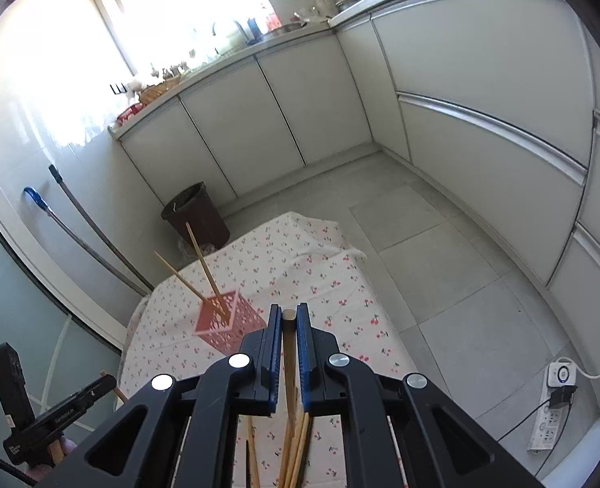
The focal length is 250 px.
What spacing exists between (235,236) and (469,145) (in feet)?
3.533

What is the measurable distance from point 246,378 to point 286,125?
48.43 inches

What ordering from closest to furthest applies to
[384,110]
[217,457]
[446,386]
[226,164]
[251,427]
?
1. [217,457]
2. [251,427]
3. [446,386]
4. [384,110]
5. [226,164]

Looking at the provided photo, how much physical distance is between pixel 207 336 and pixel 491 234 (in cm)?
81.5

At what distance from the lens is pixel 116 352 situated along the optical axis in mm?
506

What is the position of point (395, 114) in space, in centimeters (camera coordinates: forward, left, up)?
(85.1, -38.8, 51.8)

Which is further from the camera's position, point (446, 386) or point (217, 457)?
point (446, 386)

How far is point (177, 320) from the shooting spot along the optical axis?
1.688 feet

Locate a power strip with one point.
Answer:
(547, 430)

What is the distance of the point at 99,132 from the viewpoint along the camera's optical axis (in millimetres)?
820

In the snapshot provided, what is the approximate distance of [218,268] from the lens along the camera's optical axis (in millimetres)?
600

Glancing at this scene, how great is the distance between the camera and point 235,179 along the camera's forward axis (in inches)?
49.34

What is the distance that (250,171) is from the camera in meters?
1.243

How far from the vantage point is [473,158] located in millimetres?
534

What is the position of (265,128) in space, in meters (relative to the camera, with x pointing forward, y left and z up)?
(1.118, 0.165, 0.564)

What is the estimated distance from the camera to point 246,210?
4.495ft

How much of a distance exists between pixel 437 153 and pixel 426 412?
2.857 ft

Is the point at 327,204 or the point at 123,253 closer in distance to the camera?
the point at 123,253
